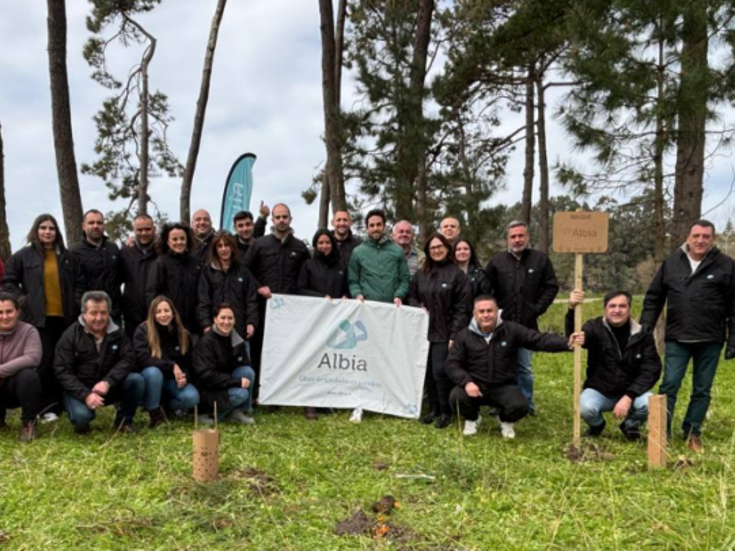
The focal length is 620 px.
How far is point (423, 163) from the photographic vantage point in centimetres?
1167

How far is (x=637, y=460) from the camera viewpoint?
4.22 meters

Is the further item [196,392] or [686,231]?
[686,231]

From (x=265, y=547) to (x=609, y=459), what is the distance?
251 cm

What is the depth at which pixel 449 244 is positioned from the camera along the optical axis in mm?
5482

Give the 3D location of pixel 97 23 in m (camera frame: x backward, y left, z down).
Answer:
(-14.24, 6.33, -5.89)

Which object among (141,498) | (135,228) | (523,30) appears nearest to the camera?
(141,498)

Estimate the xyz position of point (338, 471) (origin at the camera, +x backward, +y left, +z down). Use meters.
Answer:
(-3.90, 0.18, 1.23)

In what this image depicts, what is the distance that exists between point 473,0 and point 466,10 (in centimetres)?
46

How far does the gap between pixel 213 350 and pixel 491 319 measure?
7.28 feet

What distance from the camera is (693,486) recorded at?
3667 millimetres

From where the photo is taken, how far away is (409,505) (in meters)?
3.36

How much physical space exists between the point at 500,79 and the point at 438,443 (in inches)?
436

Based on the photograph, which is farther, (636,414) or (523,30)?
(523,30)

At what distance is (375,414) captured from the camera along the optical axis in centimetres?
566

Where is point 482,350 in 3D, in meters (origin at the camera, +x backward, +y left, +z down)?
(-4.89, -0.89, 0.58)

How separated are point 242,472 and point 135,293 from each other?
2.40 meters

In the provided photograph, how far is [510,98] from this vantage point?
15590 millimetres

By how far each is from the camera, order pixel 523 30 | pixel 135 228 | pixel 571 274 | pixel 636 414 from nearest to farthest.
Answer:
pixel 636 414 → pixel 135 228 → pixel 523 30 → pixel 571 274

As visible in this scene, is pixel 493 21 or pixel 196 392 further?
pixel 493 21

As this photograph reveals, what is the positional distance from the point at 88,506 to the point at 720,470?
372 cm

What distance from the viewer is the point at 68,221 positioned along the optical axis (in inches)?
375

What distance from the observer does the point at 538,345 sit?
4895 mm
